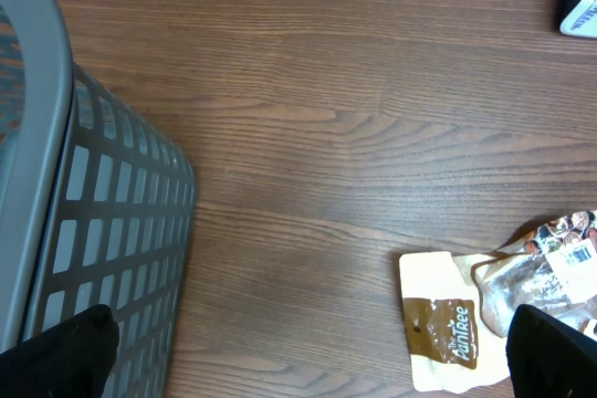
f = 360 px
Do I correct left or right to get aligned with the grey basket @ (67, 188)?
left
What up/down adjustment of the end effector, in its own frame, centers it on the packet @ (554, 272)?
down: 0.135 m
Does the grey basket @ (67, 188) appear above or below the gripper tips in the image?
above
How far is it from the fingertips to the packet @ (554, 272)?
~0.342 m
